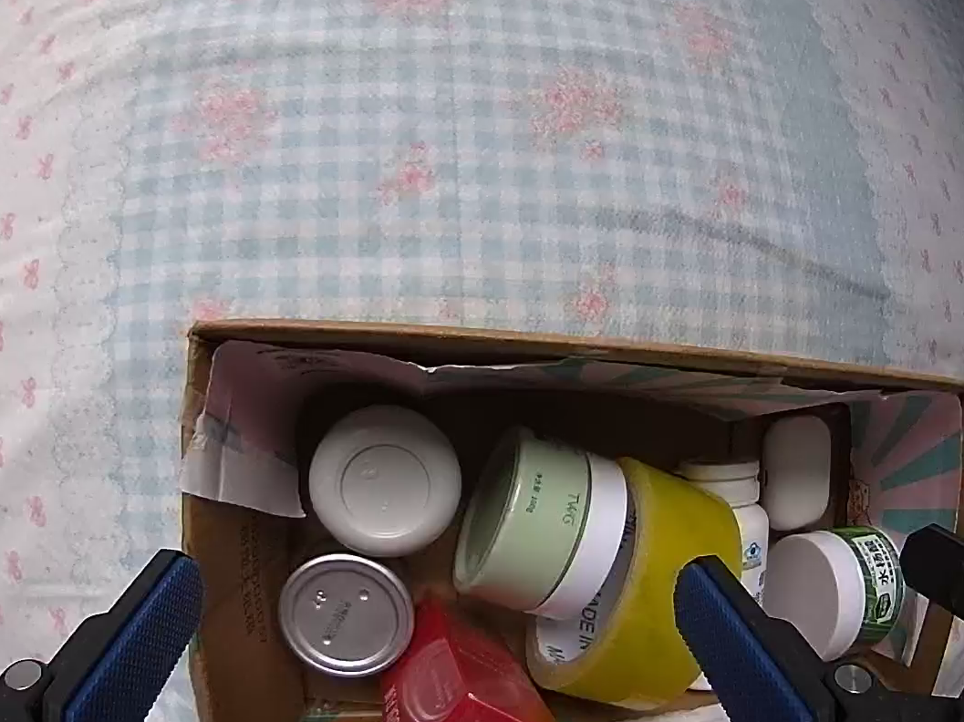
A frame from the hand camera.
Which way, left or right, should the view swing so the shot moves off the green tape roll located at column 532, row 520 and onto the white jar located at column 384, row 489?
left
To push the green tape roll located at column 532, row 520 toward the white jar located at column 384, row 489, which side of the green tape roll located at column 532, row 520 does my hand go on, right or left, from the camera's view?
right
